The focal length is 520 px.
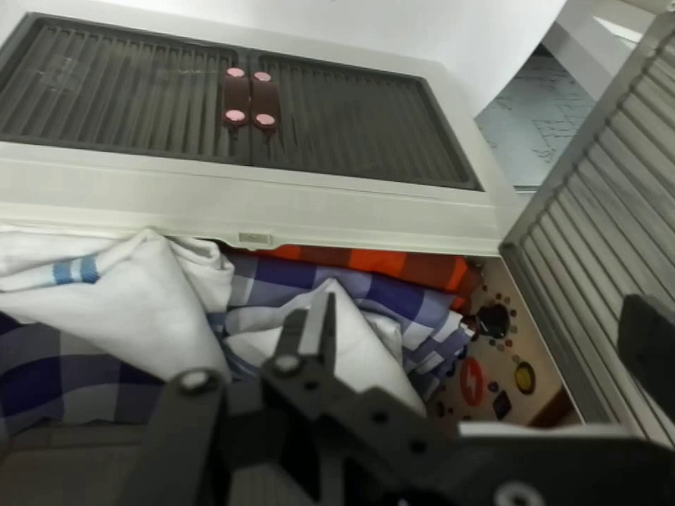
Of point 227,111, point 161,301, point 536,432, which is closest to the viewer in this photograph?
point 536,432

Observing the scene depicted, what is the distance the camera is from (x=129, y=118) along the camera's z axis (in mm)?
391

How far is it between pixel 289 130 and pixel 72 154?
15.9cm

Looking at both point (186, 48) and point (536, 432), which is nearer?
point (536, 432)

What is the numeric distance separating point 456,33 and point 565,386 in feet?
1.418

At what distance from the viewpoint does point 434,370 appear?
18.12 inches

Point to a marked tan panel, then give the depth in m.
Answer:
(510, 351), 0.382 m

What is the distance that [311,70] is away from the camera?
50.9 centimetres

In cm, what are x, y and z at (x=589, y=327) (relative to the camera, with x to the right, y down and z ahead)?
(15.7, 4.6, 30.9)

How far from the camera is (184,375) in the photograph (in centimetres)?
11.1

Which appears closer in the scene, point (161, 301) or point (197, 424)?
point (197, 424)

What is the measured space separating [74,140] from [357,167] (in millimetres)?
197

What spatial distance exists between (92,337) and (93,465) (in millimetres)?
211

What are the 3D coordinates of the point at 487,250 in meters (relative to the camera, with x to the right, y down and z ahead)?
(0.118, -0.002, 0.396)

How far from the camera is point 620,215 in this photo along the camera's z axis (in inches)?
11.50

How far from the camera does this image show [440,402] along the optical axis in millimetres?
481

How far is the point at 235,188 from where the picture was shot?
1.206ft

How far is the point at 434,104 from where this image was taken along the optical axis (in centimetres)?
51.1
